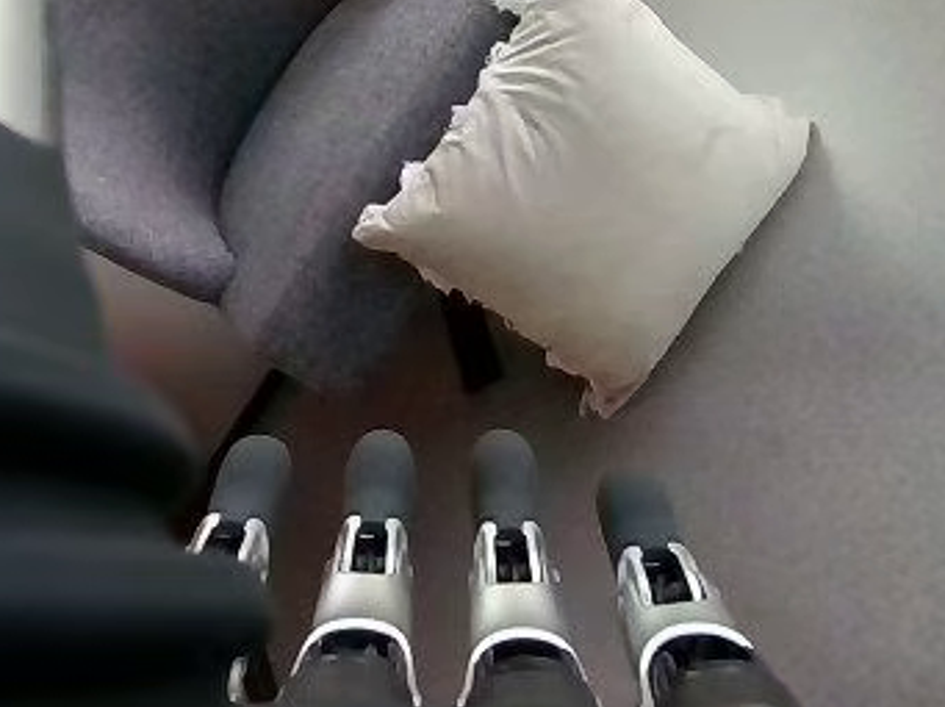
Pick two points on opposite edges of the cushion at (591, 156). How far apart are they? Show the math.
Physical size ≈ 37.1 cm
Edges: (484, 304), (677, 40)
Size in the image = sqrt((677 - 484)^2 + (304 - 40)^2) = 327 px
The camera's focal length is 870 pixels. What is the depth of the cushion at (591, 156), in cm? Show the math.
Depth = focal length * physical size / size in the image = 870 * 37.1 / 327 = 98.7 cm
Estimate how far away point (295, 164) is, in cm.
119.8
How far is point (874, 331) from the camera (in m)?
0.908
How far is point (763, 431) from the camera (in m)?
0.943
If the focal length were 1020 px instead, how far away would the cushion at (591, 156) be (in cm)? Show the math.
Depth = focal length * physical size / size in the image = 1020 * 37.1 / 327 = 115.7 cm
